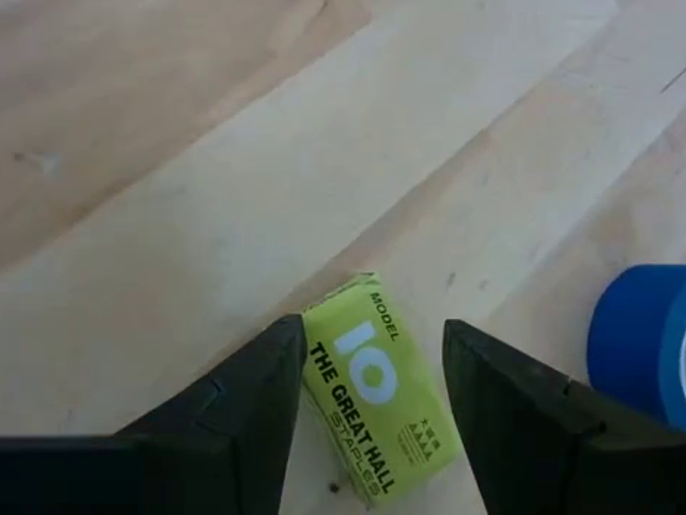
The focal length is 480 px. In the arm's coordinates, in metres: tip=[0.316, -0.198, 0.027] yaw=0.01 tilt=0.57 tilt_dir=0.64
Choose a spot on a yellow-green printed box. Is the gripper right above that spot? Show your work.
Yellow-green printed box: pixel (378, 401)
Where the gripper would land: (369, 337)
Offset right in the image ~ 0.002 m
Offset up in the image ~ -0.015 m
Image right, in the arm's axes = (cos(yaw), sin(yaw)) = (cos(0.01), sin(0.01)) = (1.000, 0.010)
Image up, in the arm's axes = (-sin(yaw), cos(yaw)) = (-0.010, 1.000)
Move = offset right * image right + offset up * image up = 0.002 * (1.000, 0.010) + (-0.015) * (-0.010, 1.000) = (0.002, -0.015) m
Target = tip + move = (0.316, -0.198) + (0.002, -0.015) = (0.318, -0.213) m
Distance to move = sqrt(0.002**2 + (-0.015)**2) = 0.015 m
Lined up (within 0.02 m)? 0.015 < 0.02, so yes
